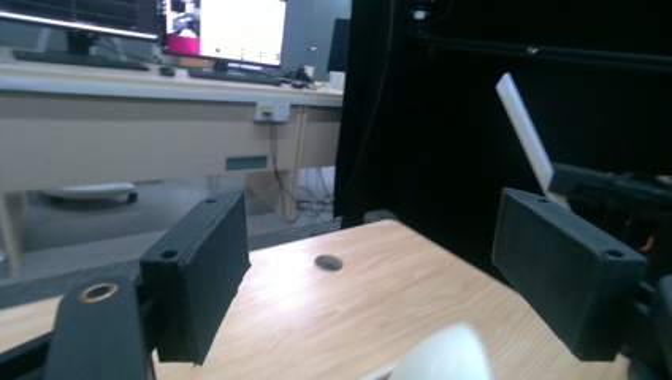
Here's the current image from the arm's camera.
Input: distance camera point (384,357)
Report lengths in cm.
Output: 42.6
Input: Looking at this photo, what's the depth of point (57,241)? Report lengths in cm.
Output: 143.0
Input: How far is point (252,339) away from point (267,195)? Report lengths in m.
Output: 1.655
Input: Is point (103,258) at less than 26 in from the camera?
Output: no
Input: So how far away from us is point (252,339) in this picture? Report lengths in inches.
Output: 16.4
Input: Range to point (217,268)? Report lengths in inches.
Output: 3.2
